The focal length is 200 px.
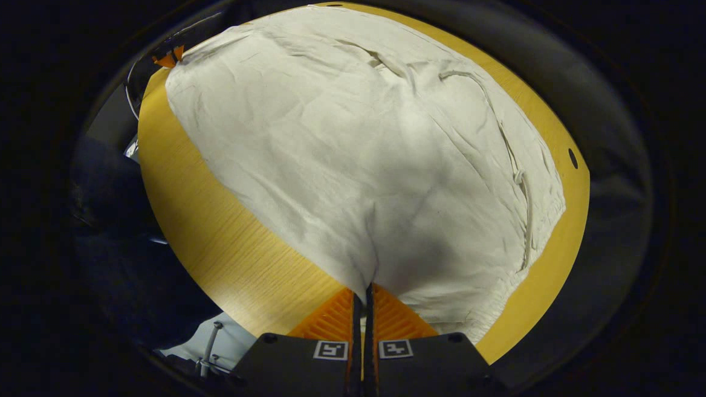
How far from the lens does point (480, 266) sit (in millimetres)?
145

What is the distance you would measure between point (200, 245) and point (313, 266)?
0.115m

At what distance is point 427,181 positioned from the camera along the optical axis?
0.160 metres

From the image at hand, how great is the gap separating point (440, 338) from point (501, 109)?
12.98 inches

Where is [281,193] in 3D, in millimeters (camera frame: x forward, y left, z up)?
(146, 56, 5)

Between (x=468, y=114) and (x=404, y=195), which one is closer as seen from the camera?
(x=404, y=195)

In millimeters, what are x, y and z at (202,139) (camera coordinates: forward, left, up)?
(151, 159, 73)

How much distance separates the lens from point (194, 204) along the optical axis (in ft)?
0.472

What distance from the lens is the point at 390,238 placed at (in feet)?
0.475

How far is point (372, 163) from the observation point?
158 millimetres

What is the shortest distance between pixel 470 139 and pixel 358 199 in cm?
14.8

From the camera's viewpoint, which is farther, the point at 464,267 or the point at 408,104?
the point at 408,104

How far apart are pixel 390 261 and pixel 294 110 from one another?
17.5 centimetres

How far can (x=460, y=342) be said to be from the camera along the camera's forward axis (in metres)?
0.055

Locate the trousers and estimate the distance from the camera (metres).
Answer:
(360, 137), 0.163 metres

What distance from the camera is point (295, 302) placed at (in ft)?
0.442

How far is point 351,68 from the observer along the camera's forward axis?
179mm

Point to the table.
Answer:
(214,228)
